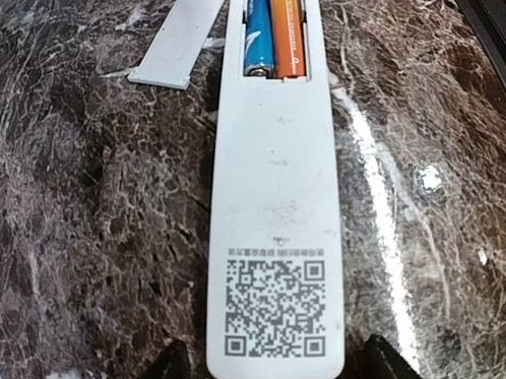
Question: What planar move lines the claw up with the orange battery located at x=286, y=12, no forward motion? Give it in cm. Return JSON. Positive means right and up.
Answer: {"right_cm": 0.3, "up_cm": 9.2}

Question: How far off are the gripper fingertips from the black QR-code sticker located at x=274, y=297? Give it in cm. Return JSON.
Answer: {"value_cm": 2.4}

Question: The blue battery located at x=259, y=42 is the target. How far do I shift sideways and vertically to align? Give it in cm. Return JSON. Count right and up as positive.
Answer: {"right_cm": -0.7, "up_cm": 8.1}

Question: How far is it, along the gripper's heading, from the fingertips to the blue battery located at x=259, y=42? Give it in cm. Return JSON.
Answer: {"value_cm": 6.3}

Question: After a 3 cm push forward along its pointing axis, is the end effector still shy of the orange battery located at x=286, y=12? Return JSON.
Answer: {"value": true}

